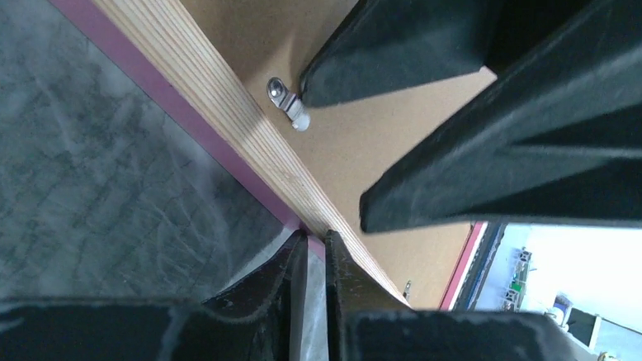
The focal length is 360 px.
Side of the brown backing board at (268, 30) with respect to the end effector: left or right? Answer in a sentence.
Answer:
From the hand's current position, the brown backing board at (268, 30) is to the left.
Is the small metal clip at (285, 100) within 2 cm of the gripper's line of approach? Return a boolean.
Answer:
false
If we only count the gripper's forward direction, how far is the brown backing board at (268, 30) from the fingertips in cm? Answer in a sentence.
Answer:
Measured along the approach axis, the fingertips are short of the brown backing board at (268, 30) by 3.1 cm.
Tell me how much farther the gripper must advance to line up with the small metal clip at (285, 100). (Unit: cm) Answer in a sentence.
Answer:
The forward distance from the fingertips along the tool axis to the small metal clip at (285, 100) is 2.4 cm.
